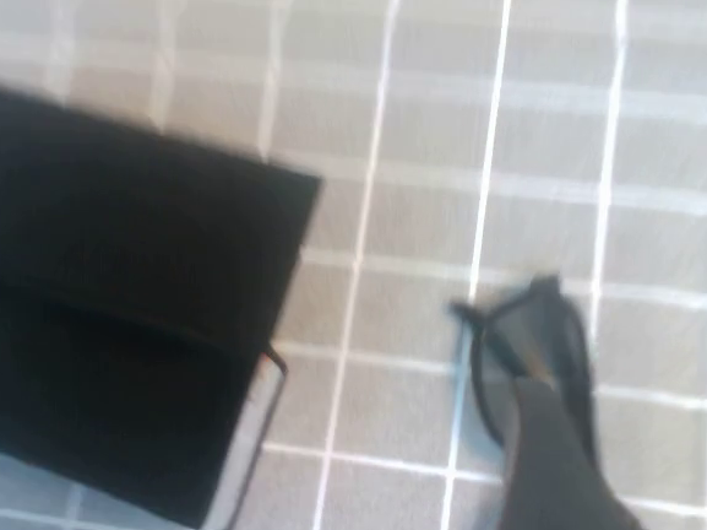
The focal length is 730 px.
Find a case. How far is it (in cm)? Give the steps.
Position in the image: (128, 297)
Edge pixels: (68, 478), (165, 135)
Size in pixels = √((165 − 68)² + (478 − 135)²) = 356 px
Real size ≈ 13.9 cm
Distance = focal length × real size ÷ size in pixels = 730 × 13.9 ÷ 356 = 28.5 cm
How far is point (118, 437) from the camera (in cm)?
27.2
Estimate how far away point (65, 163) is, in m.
0.303
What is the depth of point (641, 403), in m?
0.298
